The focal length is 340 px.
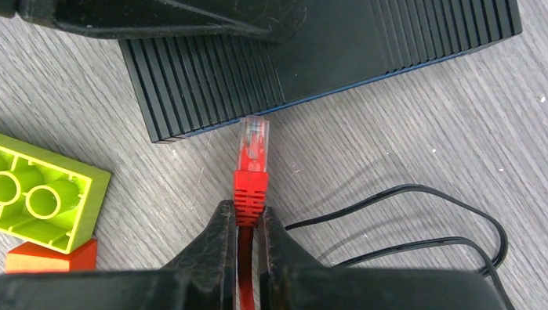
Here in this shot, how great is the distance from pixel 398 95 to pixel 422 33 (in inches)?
1.26

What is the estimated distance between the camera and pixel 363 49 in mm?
124

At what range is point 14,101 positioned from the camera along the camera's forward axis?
140mm

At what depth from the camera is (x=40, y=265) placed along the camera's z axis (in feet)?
0.401

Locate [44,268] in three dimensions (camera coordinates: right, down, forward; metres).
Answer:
(-0.088, 0.043, 0.122)

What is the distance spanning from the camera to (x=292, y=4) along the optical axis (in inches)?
4.19

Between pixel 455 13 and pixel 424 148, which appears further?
pixel 424 148

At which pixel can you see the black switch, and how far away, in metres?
(320, 51), 0.123 metres

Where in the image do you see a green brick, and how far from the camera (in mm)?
(6,188), 127 mm

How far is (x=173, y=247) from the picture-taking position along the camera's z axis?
149 mm

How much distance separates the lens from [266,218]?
0.120 m

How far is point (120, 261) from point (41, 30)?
0.105 meters

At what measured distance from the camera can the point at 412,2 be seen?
0.124 m

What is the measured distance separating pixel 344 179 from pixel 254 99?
58mm

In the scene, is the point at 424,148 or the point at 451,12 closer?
the point at 451,12

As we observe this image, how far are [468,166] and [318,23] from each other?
9.5 centimetres

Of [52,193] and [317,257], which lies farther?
[317,257]

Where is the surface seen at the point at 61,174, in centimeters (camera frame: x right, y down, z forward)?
(-9.0, 0.8, 13.8)

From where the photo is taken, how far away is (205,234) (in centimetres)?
10.1

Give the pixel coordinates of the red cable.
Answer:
(249, 293)
